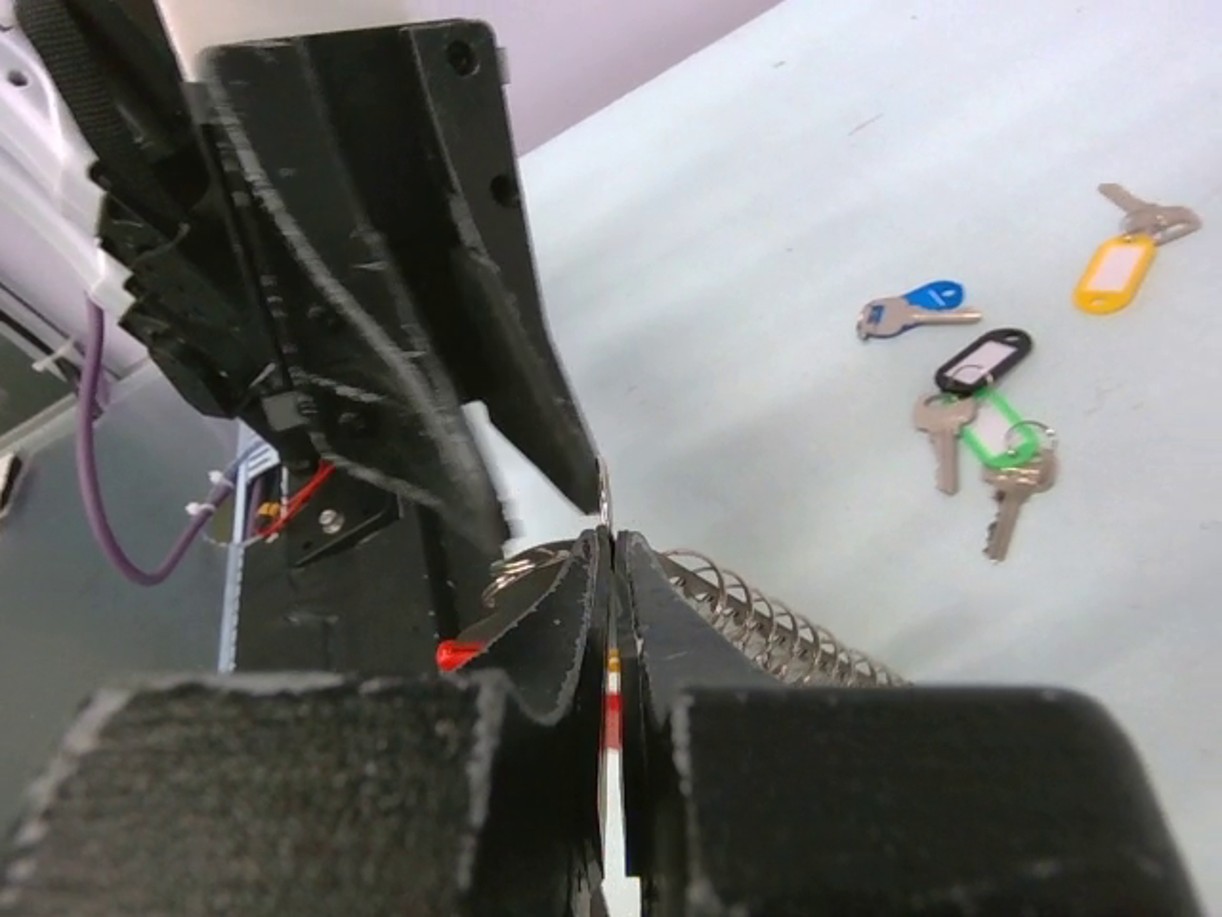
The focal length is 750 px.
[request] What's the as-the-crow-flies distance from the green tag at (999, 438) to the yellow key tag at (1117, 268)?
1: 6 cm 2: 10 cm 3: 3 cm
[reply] 2
